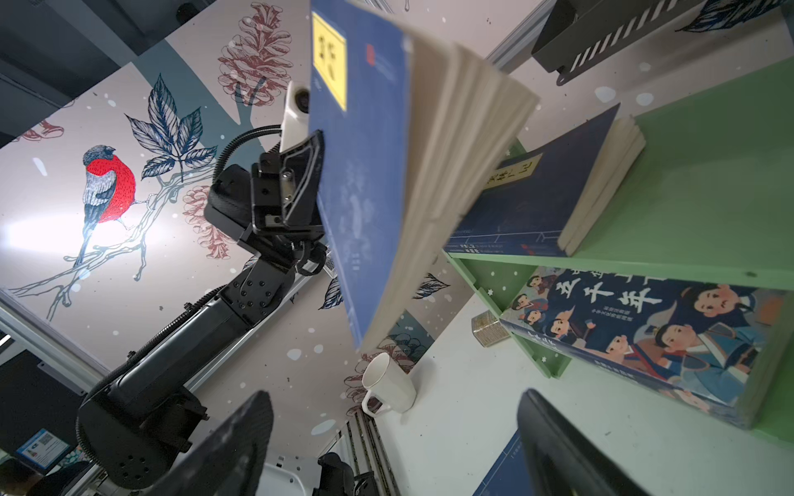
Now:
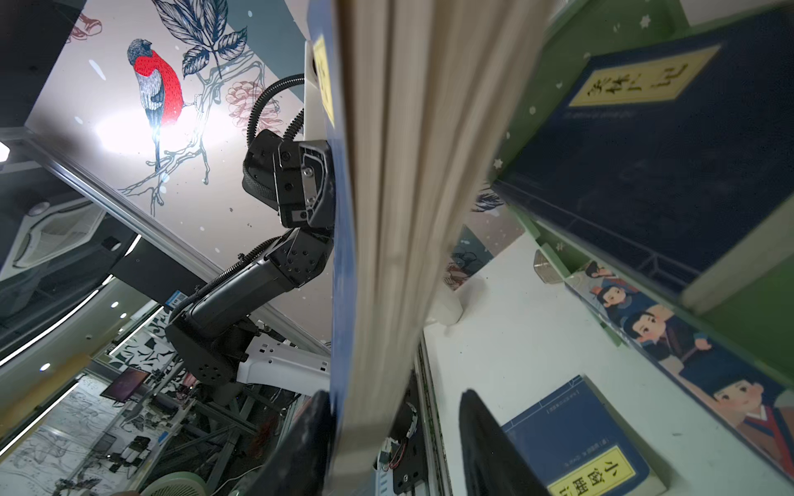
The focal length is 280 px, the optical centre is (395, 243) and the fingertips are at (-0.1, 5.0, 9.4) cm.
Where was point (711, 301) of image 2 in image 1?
[574, 243]
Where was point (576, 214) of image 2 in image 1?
[498, 233]
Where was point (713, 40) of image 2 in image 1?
[539, 152]
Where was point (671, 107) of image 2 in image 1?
[530, 178]
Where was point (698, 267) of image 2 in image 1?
[561, 228]
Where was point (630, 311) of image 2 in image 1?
[546, 322]
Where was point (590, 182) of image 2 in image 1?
[501, 217]
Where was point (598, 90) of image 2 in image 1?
[493, 180]
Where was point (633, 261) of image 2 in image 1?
[533, 239]
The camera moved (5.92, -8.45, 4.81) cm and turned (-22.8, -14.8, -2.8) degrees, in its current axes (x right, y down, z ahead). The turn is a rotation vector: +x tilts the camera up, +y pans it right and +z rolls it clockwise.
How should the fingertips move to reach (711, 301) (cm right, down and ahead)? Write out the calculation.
Same point in image 1: (574, 243)
Lens distortion: small
With the camera's turn undone = (574, 243) rotated by (22.8, 14.8, 2.8) degrees = (728, 123)
Disparity in y = 123 − 301 = -178 px
Pixels from centre = 123 − 243 = -120 px
Depth = (focal length × move down − pixels from centre × move ahead) / disparity = (280 × (-8.45) − (-120) × 4.81) / (-178) = (-2366 − (-577.2)) / (-178) = -1788.8 / (-178) = 10.0 cm
Right of the camera = (x − centre x) × depth / focal length = (711 − 395) × 10.0 / 280 = 11.3 cm
Down from the camera = (y − centre y) × depth / focal length = (301 − 243) × 10.0 / 280 = 2.1 cm
From the fingertips = (right, down, depth) − fingertips = (11.3, 2.1, 10.0) − (-0.1, 5.0, 9.4) = (11.4, -2.9, 0.6) cm
Would closing now pinch that exact spot? no
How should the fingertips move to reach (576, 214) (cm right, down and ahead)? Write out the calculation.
Same point in image 1: (498, 233)
Lens distortion: small
With the camera's turn undone = (498, 233) rotated by (22.8, 14.8, 2.8) degrees = (613, 110)
Disparity in y = 110 − 214 = -104 px
Pixels from centre = 110 − 243 = -133 px
Depth = (focal length × move down − pixels from centre × move ahead) / disparity = (280 × (-8.45) − (-133) × 4.81) / (-104) = (-2366 − (-639.73)) / (-104) = -1726.27 / (-104) = 16.6 cm
Right of the camera = (x − centre x) × depth / focal length = (576 − 395) × 16.6 / 280 = 10.7 cm
Down from the camera = (y − centre y) × depth / focal length = (214 − 243) × 16.6 / 280 = -1.7 cm
From the fingertips = (right, down, depth) − fingertips = (10.7, -1.7, 16.6) − (-0.1, 5.0, 9.4) = (10.8, -6.7, 7.2) cm
Would closing now pinch that exact spot? no
